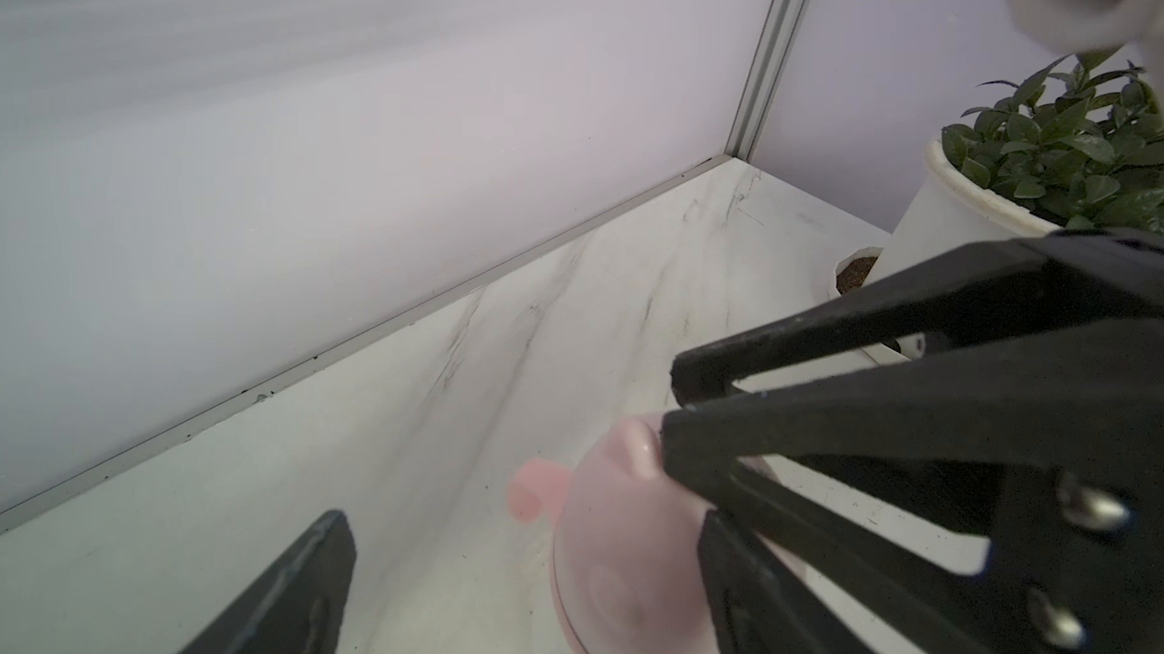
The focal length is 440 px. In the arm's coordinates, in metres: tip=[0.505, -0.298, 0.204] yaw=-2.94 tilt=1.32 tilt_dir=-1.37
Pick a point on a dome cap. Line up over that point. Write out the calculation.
Dome cap: at (623, 570)
Spot straight below the gripper: below the picture
Gap right in the picture ≈ 0.021 m
Gap up in the picture ≈ -0.001 m
Picture right, in the arm's axes = (cos(yaw), sin(yaw)) = (cos(-2.94), sin(-2.94)) = (-0.980, -0.200)
Picture up, in the arm's axes = (-sin(yaw), cos(yaw)) = (0.200, -0.980)
Move = gap right × picture right + gap up × picture up = 0.021 × (-0.980, -0.200) + (-0.001) × (0.200, -0.980) = (-0.021, -0.003) m
Target = tip + move = (0.505, -0.298) + (-0.021, -0.003) = (0.484, -0.301) m
Length of the move = √((-0.021)² + (-0.003)²) = 0.021 m
Lined up before moving (within 0.02 m)? 0.021 ≥ 0.02, so no
